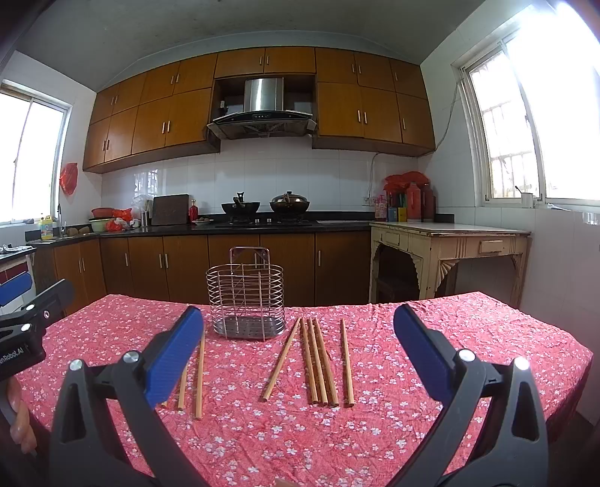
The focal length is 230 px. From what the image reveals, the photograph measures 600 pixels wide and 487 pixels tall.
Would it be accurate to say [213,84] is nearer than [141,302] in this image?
No

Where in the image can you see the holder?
(246,304)

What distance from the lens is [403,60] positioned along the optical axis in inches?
61.07

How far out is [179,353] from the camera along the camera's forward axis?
8.2cm

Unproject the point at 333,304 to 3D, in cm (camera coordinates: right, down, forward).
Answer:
(24.6, 43.5, 161.8)

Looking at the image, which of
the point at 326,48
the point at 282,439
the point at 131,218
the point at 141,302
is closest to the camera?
the point at 282,439

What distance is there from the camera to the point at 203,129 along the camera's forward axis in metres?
1.581

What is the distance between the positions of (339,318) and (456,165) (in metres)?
1.712

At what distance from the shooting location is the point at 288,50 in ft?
4.935

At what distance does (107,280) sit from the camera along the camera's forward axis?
58.99 inches

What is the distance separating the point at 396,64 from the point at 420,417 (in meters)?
2.498

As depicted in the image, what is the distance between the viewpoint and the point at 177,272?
151.9cm

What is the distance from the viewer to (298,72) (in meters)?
1.550

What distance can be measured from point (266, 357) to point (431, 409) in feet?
0.870

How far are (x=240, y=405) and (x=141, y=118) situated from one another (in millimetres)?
2326

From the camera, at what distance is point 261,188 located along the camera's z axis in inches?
79.57

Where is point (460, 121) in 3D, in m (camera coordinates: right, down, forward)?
(1.257, -0.961, 1.271)

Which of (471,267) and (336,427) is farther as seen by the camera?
(471,267)
